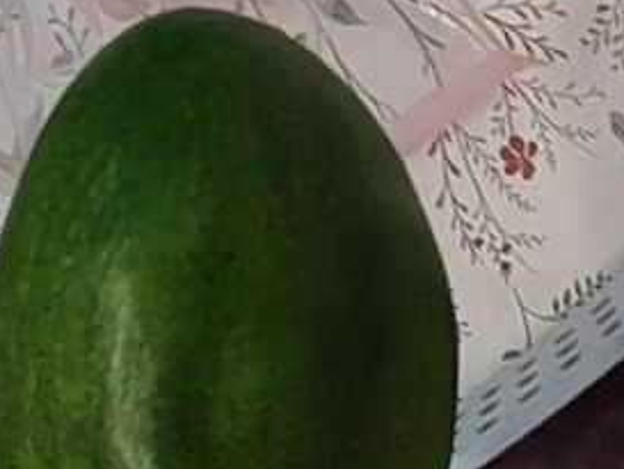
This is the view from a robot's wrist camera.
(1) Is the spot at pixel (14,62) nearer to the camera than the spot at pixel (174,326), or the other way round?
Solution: spot at pixel (174,326)
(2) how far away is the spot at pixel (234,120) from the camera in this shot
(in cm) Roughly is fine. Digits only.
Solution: 8
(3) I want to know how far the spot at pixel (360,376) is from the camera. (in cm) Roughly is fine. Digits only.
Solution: 8
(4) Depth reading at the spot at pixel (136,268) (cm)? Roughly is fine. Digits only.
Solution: 7
